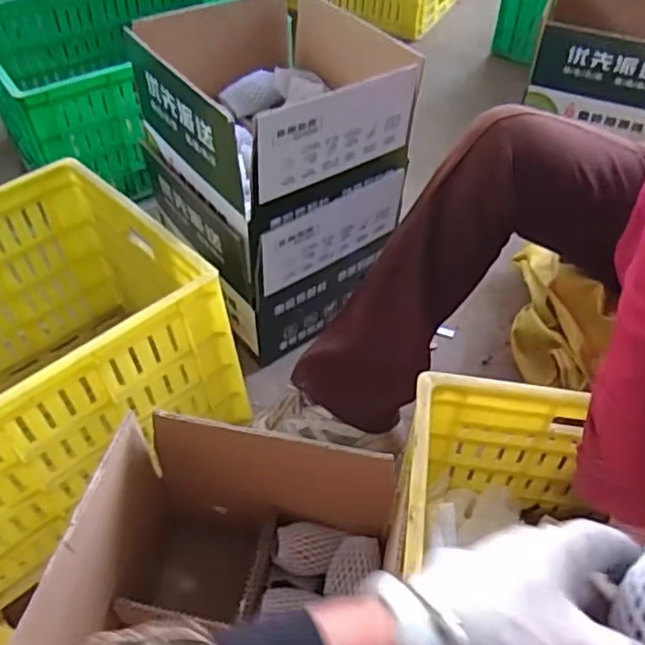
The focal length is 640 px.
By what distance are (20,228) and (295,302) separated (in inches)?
14.85

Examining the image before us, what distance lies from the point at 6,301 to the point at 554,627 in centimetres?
83.3

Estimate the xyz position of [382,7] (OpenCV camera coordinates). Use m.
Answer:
(0.151, -0.795, 1.608)

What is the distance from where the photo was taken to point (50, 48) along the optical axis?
1.264 m

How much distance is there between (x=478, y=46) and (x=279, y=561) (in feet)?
4.459

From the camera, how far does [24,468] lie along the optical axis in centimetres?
62.6

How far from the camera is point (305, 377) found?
0.769 metres

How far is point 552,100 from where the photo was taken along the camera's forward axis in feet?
3.951

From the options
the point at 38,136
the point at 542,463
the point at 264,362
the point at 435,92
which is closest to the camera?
the point at 542,463

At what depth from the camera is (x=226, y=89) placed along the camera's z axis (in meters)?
0.907

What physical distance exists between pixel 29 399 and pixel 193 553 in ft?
0.927

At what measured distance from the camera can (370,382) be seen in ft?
2.479

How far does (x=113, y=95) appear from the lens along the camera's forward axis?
3.481ft

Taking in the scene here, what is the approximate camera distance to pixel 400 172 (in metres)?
0.848

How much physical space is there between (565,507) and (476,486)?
0.355 ft

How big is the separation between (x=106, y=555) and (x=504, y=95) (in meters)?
1.333

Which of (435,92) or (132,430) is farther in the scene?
(435,92)

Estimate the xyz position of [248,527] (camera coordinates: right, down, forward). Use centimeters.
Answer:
(-8.8, 24.3, 76.2)

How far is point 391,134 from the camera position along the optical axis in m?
0.797

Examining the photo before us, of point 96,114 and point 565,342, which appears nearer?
point 565,342

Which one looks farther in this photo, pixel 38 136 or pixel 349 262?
pixel 38 136

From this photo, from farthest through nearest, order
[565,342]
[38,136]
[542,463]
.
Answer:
[38,136] > [565,342] > [542,463]

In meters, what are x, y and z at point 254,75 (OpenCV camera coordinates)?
(-0.095, -0.347, 0.898)
